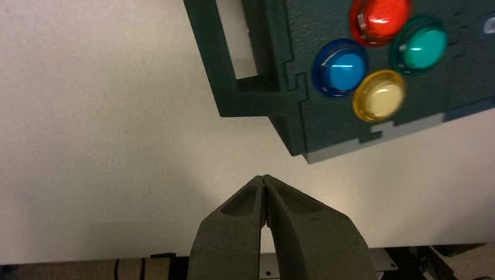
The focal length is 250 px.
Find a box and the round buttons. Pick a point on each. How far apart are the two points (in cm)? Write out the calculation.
Box: at (303, 116), depth ≈ 15.4 cm
Round buttons: at (379, 95), depth ≈ 14.7 cm
Offset across the image ≈ 4.5 cm
Depth offset = 15.4 - 14.7 = 0.7 cm
Total distance = √(offset across the image² + depth offset²) = √(4.5² + 0.7²) = 4.6 cm
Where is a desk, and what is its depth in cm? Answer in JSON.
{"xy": [105, 146], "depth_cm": 23.3}
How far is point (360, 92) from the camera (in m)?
0.150
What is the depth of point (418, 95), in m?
0.161
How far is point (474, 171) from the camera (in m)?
0.329
